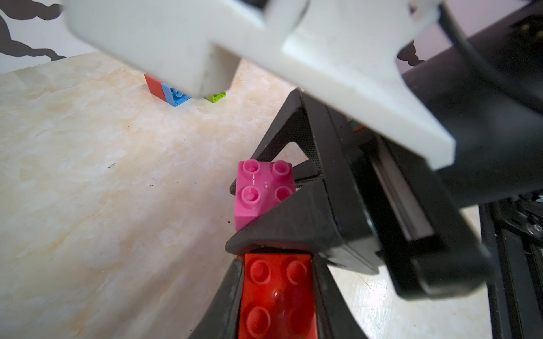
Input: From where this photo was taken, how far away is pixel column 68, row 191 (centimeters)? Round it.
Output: Approximately 20 centimetres
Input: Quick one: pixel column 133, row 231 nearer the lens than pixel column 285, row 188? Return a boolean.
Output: False
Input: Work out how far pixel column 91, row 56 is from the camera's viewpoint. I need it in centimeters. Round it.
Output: Approximately 37 centimetres
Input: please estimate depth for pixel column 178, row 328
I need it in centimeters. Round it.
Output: Approximately 15 centimetres
